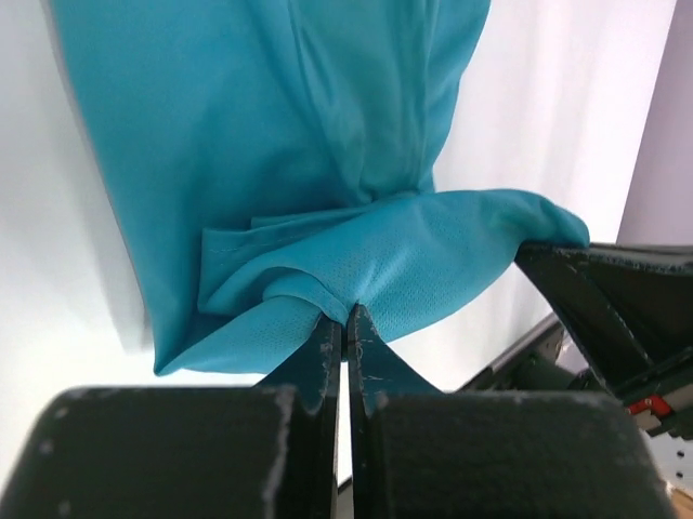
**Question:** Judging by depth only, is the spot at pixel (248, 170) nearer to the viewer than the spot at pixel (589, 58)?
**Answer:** Yes

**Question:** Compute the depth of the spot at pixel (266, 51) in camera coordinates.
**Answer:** ~19 centimeters

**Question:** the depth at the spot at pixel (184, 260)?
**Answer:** ~20 centimeters

